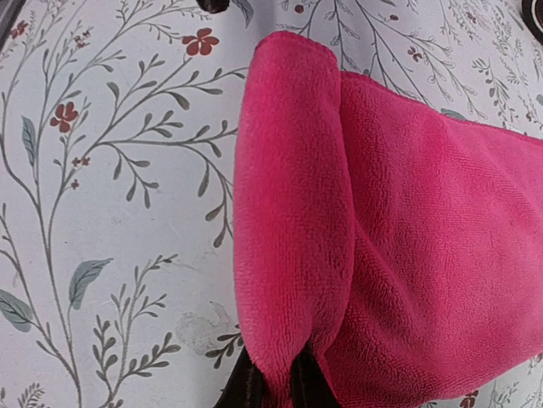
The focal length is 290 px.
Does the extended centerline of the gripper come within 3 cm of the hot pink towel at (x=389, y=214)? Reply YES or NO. NO.
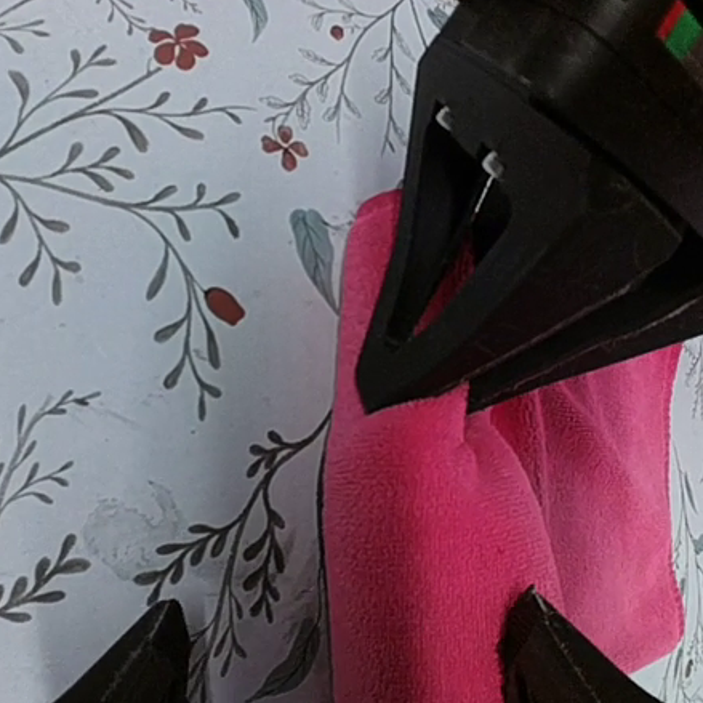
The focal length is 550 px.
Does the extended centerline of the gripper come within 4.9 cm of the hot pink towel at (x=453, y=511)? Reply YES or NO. YES.
